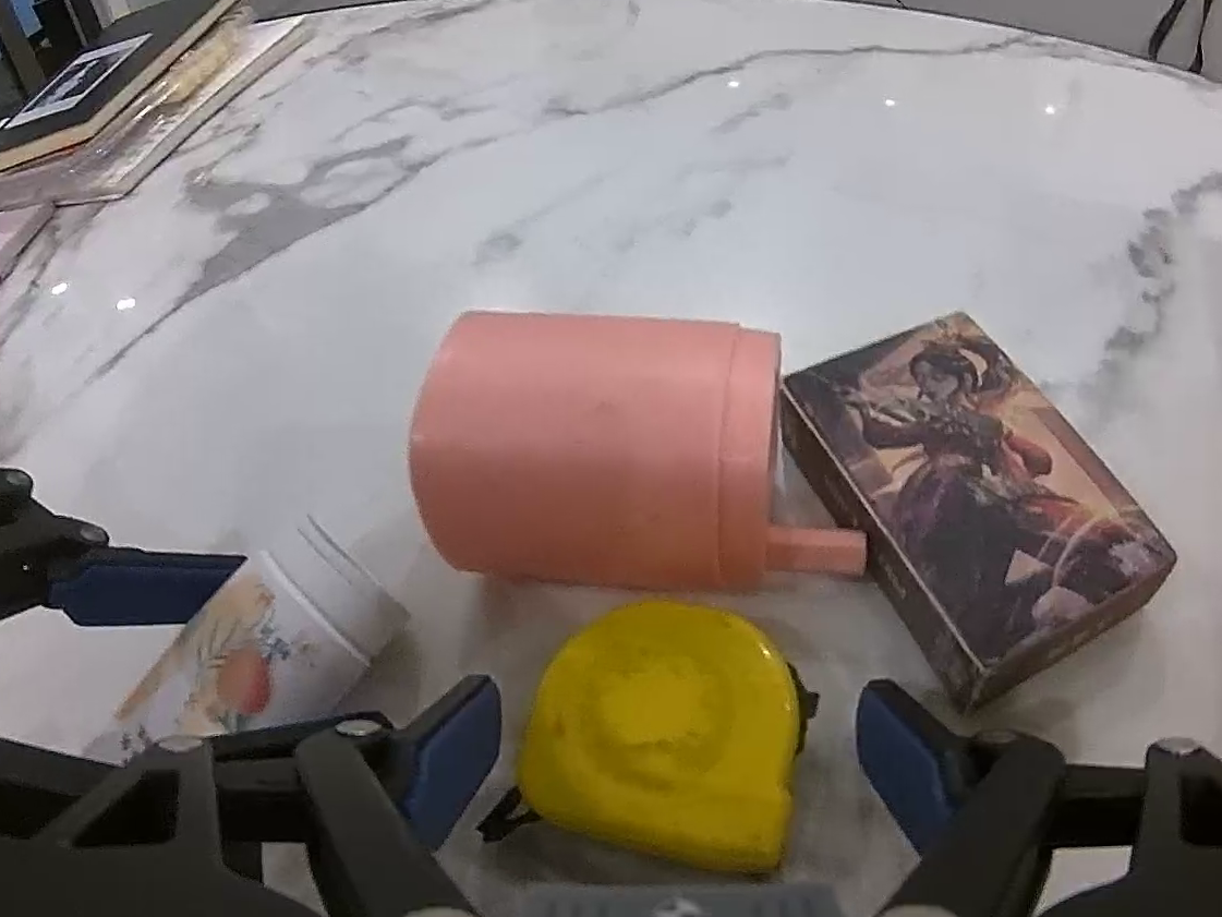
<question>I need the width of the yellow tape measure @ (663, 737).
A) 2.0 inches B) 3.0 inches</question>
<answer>A)</answer>
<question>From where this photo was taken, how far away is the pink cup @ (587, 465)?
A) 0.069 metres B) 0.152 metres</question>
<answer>B)</answer>
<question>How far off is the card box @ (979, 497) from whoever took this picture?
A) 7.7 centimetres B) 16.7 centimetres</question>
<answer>B)</answer>
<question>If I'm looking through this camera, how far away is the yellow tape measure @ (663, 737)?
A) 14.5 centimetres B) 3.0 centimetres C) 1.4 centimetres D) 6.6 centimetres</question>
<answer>A)</answer>
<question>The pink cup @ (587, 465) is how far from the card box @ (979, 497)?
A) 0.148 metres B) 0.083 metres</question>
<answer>B)</answer>
